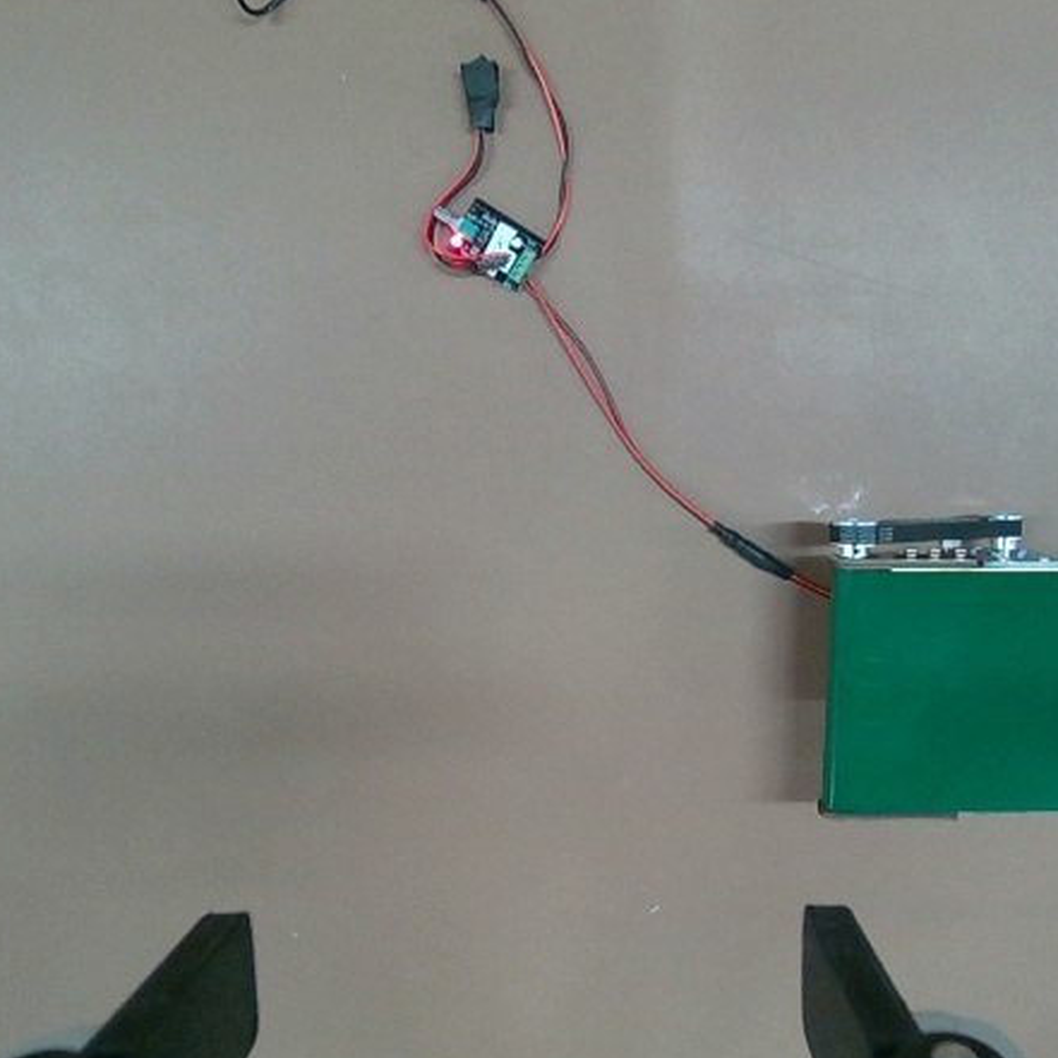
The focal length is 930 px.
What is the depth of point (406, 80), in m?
0.544
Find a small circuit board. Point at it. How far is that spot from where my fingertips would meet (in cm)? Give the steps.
Where the fingertips would meet: pixel (534, 930), depth ≈ 16.4 cm
Small circuit board: pixel (507, 245), depth ≈ 55.1 cm
Forward = object depth − fingertip depth = 55.1 − 16.4 = 38.7 cm
Right of the fingertips ≈ -4.1 cm
Down from the fingertips ≈ -26.0 cm
Total distance = √(forward² + right² + down²) = √(38.7² + (-4.1)² + (-26.0)²) = 46.8 cm
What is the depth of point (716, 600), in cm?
60.3
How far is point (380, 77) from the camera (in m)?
0.544
